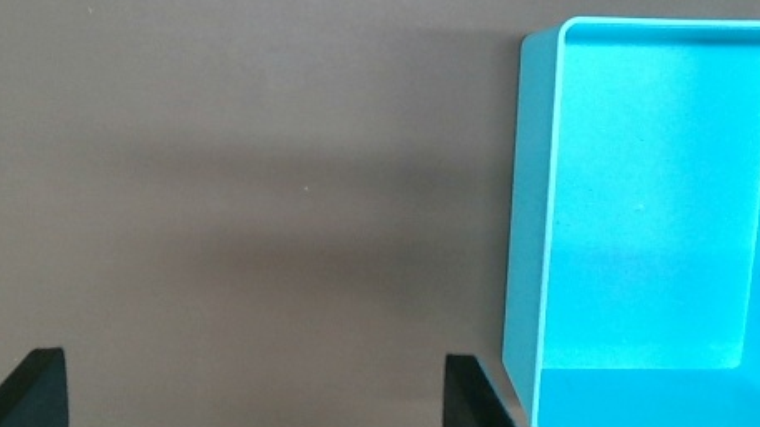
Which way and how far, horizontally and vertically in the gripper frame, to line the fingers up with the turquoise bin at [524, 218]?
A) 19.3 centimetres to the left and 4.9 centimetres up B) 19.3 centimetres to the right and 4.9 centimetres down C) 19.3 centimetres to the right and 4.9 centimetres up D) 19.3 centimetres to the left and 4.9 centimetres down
B)
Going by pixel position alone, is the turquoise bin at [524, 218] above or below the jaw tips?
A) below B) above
B)
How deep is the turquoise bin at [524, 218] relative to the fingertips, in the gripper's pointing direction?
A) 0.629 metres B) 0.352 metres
B)
